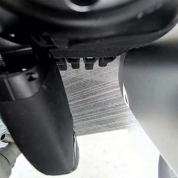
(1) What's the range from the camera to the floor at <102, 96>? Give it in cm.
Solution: 67.9
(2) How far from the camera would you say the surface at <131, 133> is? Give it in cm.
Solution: 70.9
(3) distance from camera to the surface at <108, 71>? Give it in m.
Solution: 0.638
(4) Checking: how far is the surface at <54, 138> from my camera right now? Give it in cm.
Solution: 6.5
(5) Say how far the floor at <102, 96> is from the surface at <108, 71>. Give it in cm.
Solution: 15.5
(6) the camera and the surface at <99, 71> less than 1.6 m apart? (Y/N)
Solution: Y.
